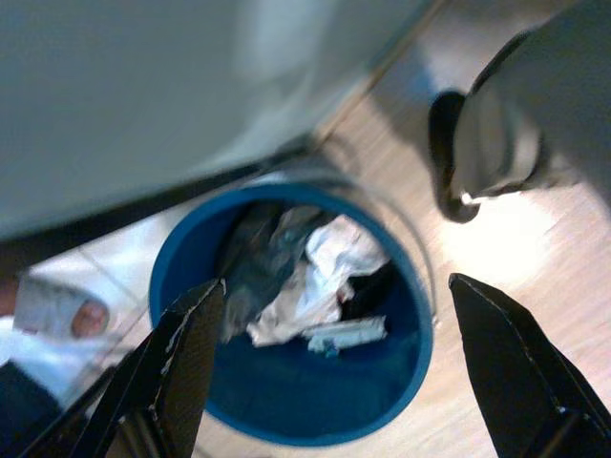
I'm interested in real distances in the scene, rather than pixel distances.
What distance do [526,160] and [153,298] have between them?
0.37m

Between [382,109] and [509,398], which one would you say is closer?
[509,398]

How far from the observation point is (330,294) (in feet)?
1.63

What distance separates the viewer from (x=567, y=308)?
600 millimetres

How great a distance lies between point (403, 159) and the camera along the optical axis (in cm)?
60.2

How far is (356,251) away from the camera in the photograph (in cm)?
46.4

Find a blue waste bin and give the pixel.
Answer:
[287,402]

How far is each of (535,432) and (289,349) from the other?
57.0 centimetres

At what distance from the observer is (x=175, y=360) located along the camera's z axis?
0.08 meters

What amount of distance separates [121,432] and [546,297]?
0.68m

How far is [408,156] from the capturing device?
23.60 inches

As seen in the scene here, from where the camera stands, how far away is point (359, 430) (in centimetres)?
44.3

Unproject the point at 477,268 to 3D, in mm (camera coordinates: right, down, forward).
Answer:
(269, 65, 617)

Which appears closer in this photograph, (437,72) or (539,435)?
(539,435)

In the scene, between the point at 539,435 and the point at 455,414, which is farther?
the point at 455,414

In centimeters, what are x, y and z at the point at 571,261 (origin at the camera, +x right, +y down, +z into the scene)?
(39.5, 5.1, 58.2)

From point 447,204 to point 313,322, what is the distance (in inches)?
10.64

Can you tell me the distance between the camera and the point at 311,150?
23.95 inches
